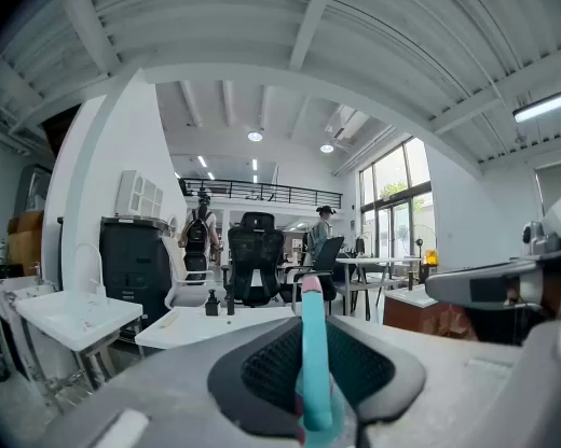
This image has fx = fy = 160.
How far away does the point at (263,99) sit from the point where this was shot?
4369 millimeters.

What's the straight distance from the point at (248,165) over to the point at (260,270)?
5954 millimeters.

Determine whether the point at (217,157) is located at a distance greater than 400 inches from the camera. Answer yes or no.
No.

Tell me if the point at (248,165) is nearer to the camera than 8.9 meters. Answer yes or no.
Yes.

